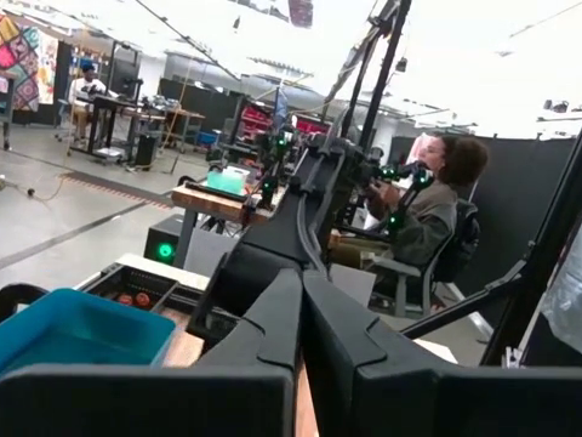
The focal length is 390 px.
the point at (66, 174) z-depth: 4.6 m
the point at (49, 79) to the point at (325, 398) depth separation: 5.1 m
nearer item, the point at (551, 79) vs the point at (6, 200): the point at (6, 200)
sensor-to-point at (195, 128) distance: 5.3 m
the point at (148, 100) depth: 5.2 m
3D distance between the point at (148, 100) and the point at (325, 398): 5.7 m
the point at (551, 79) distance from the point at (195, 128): 4.1 m
